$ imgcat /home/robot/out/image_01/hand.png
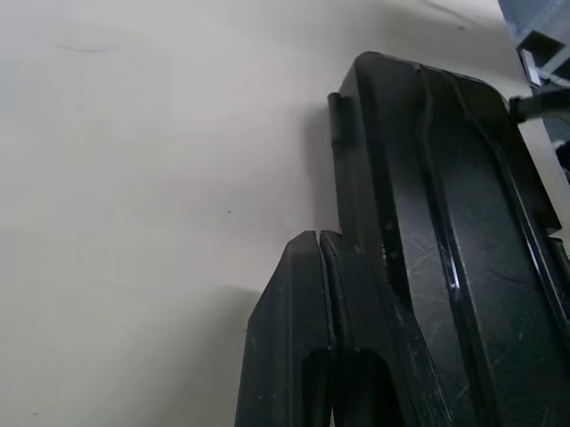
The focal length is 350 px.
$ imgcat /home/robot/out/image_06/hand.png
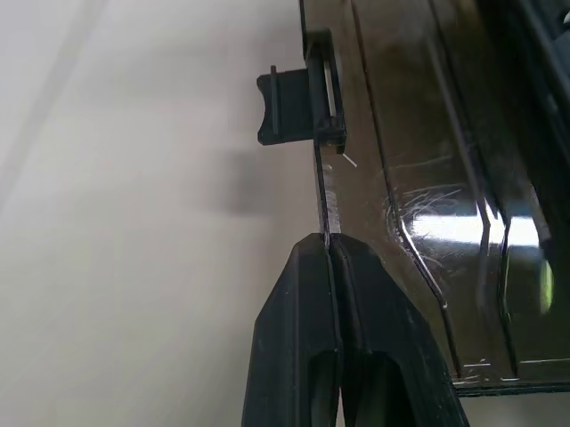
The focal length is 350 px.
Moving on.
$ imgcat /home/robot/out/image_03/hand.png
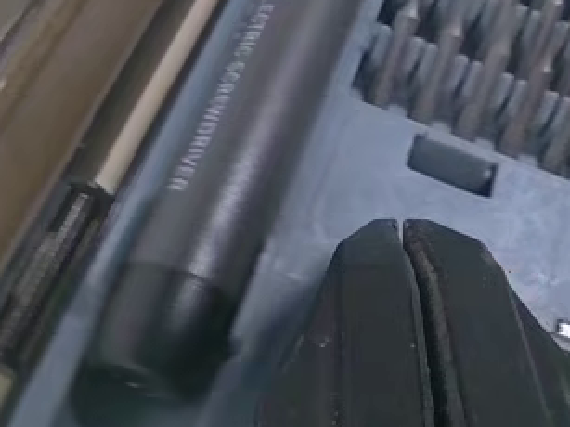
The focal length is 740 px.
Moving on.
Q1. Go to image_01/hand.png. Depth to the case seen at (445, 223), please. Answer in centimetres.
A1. ~11 cm

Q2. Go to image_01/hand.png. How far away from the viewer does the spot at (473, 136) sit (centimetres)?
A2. ~14 cm

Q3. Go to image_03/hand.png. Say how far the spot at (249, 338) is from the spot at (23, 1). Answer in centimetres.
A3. ~7 cm

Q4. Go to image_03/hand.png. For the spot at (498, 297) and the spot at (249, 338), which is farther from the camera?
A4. the spot at (249, 338)

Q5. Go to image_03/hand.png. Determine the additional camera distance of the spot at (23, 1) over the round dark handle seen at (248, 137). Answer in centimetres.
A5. ~2 cm

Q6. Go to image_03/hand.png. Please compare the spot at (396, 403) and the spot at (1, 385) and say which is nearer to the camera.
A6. the spot at (396, 403)

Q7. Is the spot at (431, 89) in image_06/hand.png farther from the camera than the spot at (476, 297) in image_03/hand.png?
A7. yes

